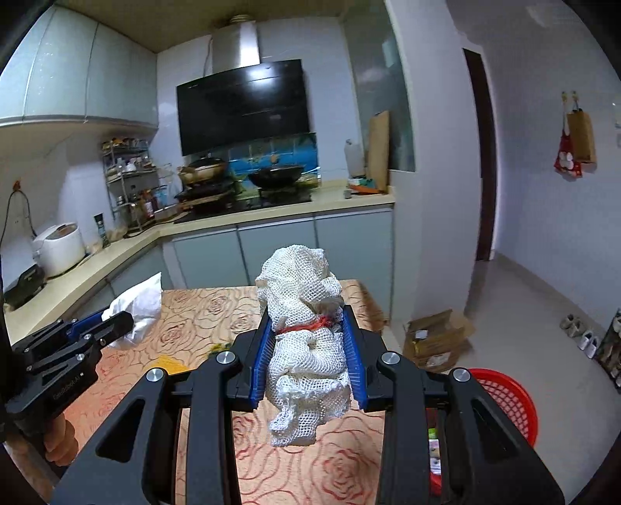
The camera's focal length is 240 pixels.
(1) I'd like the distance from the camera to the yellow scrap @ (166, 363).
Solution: It's about 0.344 metres away.
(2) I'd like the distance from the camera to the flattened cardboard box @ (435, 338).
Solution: It's about 0.922 metres away.
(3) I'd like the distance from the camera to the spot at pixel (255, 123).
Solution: It's about 1.311 metres away.
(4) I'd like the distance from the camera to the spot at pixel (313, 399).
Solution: It's about 0.083 metres away.
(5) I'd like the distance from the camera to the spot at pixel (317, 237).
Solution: It's about 1.128 metres away.
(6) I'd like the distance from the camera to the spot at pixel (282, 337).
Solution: It's about 0.099 metres away.
